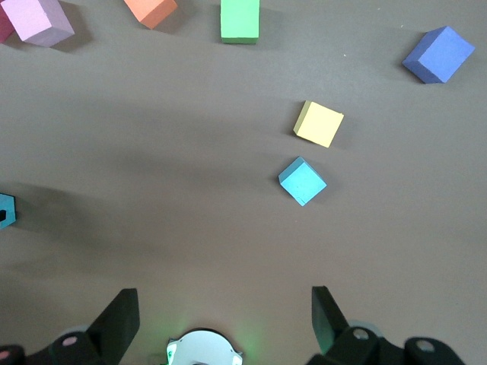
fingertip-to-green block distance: 0.432 m.
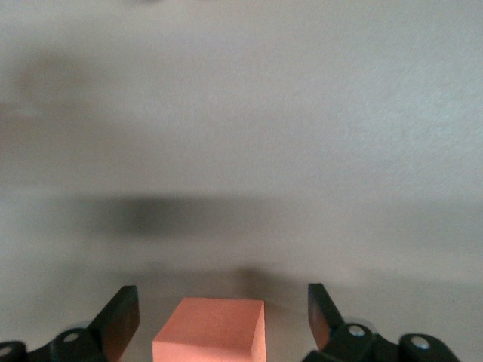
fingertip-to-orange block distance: 0.033 m.
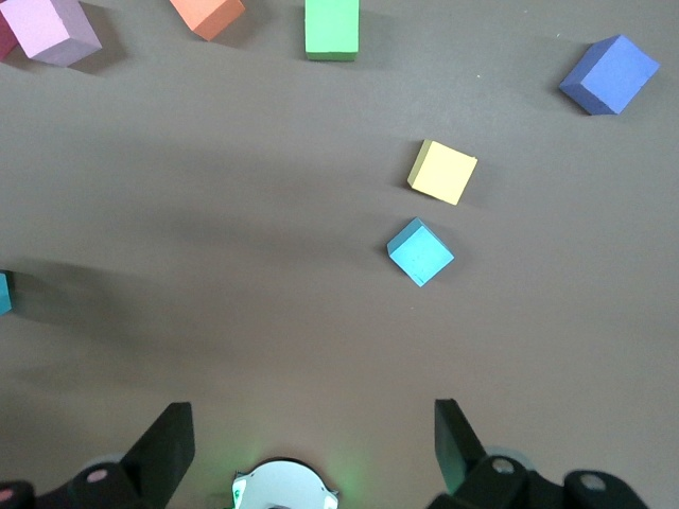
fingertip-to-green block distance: 0.433 m.
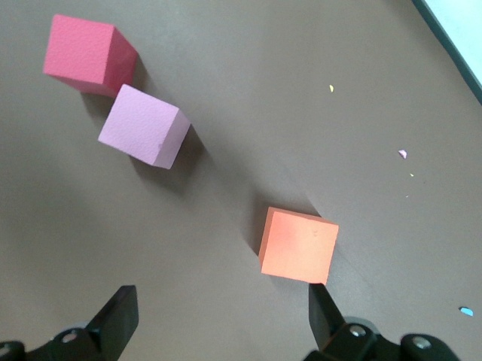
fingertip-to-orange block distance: 0.128 m.
